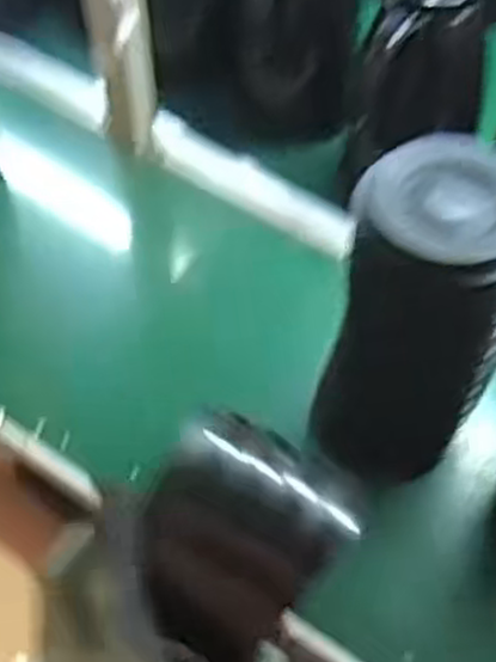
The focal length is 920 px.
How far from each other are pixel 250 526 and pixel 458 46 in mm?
586

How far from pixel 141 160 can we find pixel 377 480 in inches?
16.86

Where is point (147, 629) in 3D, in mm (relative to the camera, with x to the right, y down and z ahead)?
(-43, 126, 374)

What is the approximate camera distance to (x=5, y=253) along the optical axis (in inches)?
40.09

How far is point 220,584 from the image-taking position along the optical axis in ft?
1.305

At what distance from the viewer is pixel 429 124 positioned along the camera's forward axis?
872mm

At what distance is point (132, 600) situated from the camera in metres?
0.373

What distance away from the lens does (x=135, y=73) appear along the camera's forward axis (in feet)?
3.026

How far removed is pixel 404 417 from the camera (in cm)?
75.1

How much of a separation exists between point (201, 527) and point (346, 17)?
0.684 m

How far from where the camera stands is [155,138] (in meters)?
0.980

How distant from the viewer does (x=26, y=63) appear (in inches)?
41.03

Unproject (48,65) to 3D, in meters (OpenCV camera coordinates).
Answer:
(-0.211, -0.274, 1.045)

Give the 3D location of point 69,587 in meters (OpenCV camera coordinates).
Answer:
(-0.074, 0.106, 0.368)

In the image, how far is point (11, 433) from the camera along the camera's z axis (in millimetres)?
774

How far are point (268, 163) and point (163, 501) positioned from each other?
2.256 feet
